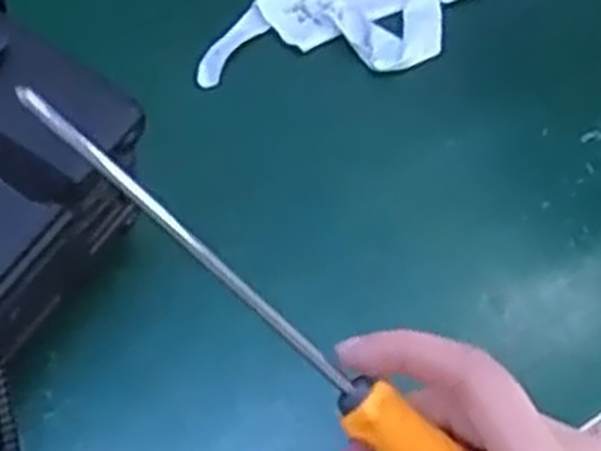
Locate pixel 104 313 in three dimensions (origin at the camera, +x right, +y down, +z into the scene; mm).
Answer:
(-82, 37, 435)

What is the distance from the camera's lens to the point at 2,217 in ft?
1.162

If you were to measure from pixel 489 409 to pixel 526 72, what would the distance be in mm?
250

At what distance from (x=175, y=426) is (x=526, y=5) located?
28.4 centimetres

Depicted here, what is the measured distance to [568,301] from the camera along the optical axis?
48.2 cm

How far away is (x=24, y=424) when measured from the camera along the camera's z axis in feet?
1.356

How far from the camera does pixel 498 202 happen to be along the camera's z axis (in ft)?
1.610

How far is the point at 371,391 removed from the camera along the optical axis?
0.336 meters

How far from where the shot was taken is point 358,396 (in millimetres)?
340

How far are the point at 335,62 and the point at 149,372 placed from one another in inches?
7.21

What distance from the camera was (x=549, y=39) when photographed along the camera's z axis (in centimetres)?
52.6

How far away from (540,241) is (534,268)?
13 mm

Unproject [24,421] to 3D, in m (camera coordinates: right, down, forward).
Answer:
(-0.110, 0.078, 0.414)

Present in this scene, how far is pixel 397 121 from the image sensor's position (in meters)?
0.510

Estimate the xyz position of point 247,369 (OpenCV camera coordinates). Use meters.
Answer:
(-0.022, 0.059, 0.434)

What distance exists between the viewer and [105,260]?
1.446ft

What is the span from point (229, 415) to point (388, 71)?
0.614 ft

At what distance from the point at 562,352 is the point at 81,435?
8.72 inches
